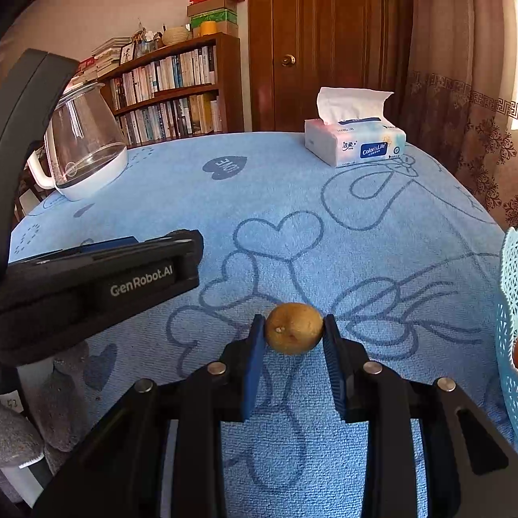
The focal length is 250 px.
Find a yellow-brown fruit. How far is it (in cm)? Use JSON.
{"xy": [294, 328], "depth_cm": 10.8}
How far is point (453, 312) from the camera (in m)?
0.15
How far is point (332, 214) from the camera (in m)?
0.22
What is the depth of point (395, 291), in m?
0.16
